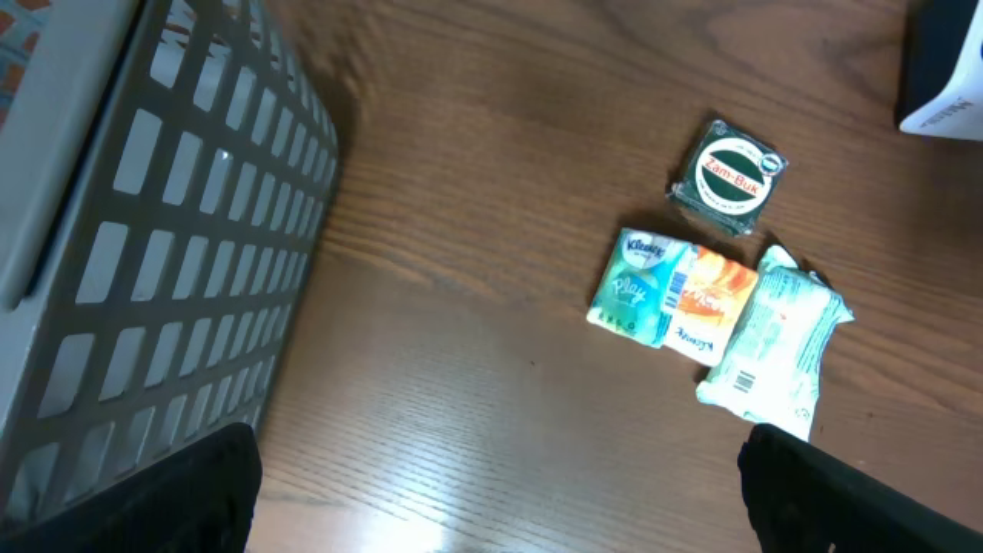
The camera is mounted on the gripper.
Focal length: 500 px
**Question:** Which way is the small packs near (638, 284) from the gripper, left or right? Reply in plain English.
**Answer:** Aligning the TCP with the small packs near (638, 284) requires a shift to the right.

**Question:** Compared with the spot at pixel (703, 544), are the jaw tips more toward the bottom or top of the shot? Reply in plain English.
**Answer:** The jaw tips are nearer the top of the shot than the spot at pixel (703, 544).

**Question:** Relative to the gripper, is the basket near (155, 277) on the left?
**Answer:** Yes.

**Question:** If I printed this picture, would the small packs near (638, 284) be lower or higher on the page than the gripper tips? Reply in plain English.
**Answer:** In the picture, the small packs near (638, 284) appears higher than the gripper tips.

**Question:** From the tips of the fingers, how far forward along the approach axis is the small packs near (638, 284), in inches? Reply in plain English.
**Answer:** The remaining forward travel before the fingers are even with the small packs near (638, 284) is 9.3 in.

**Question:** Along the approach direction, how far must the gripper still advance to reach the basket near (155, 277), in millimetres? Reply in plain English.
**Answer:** The forward distance from the fingertips along the gripper's axis to the basket near (155, 277) is 96 mm.

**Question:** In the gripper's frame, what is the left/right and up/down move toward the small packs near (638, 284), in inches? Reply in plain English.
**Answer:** The alignment correction needed for the small packs near (638, 284) in gripper coordinates is 3.9 in to the right and 3.3 in down.

